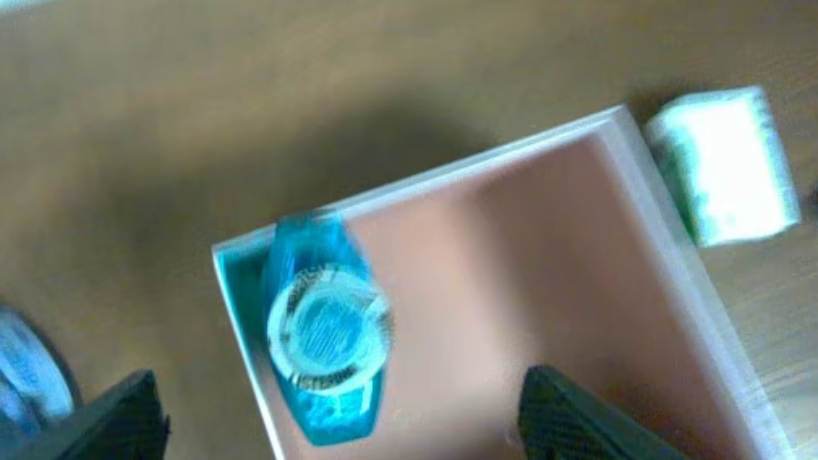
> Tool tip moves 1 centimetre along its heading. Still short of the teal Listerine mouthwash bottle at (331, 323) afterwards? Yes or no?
yes
